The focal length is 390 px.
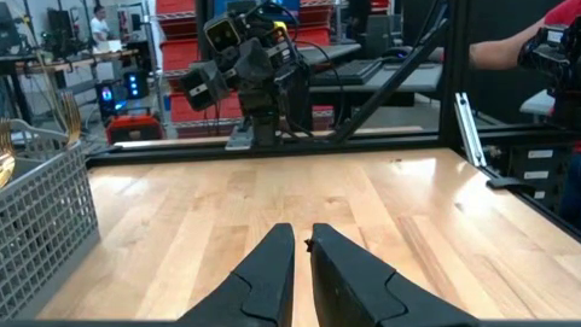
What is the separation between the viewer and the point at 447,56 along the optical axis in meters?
0.763

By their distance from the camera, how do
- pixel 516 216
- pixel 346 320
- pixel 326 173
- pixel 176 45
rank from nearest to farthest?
pixel 346 320 < pixel 516 216 < pixel 326 173 < pixel 176 45

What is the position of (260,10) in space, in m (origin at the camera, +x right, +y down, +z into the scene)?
(-0.055, -0.272, 0.700)

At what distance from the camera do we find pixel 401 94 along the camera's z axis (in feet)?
3.905

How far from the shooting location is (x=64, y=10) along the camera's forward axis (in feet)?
13.745

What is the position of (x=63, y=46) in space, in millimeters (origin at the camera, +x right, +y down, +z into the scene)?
(-2442, -1260, 4084)

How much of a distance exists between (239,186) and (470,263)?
1.232 feet

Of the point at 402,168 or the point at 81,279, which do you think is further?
the point at 402,168

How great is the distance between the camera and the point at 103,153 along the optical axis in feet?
2.755

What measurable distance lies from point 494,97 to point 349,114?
2.308 metres

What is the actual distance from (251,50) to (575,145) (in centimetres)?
69.9

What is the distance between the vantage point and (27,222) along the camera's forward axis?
36.1cm

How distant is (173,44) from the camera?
2698mm

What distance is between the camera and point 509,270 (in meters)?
0.406

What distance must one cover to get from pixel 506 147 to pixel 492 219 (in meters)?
0.376

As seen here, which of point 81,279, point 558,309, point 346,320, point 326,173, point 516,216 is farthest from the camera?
point 326,173

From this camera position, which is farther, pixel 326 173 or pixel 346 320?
pixel 326 173

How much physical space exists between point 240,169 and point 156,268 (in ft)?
1.096

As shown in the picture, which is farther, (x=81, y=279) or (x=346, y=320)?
(x=81, y=279)

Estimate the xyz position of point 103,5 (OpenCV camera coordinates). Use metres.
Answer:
(-2.225, -1.877, 4.554)

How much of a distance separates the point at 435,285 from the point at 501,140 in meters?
0.547

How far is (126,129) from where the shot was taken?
3598mm

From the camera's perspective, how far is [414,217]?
1.734 ft
